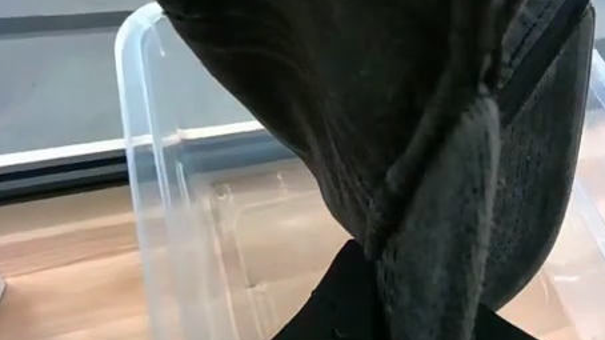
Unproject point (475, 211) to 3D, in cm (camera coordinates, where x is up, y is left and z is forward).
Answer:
(-0.6, -2.4, 5.9)

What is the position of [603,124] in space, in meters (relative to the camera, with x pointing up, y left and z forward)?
(0.027, -0.174, 0.234)

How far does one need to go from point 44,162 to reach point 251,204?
0.144 metres

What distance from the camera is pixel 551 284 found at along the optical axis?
318mm

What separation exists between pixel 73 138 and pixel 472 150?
57.47 inches

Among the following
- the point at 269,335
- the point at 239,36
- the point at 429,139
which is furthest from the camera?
the point at 269,335

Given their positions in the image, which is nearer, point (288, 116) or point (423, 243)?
point (423, 243)

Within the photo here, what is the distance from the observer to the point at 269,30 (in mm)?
79

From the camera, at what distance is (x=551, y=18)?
0.065 meters

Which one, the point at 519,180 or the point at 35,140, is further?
the point at 35,140

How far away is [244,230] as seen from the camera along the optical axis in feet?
1.050

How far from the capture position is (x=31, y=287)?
29.1 centimetres

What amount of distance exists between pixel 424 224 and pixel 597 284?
13.71 inches

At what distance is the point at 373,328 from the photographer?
63mm

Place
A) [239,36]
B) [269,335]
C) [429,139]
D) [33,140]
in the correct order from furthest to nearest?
[33,140] → [269,335] → [239,36] → [429,139]

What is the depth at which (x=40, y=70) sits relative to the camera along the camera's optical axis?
4.781 ft

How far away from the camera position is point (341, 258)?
9.3 centimetres

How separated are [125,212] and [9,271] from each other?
7.7cm

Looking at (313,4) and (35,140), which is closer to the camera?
(313,4)

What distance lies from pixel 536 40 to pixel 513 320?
0.973ft

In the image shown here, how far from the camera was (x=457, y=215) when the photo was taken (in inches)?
2.34

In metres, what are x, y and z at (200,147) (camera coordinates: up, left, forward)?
(0.017, 0.076, 0.337)

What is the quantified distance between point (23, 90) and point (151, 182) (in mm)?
1496
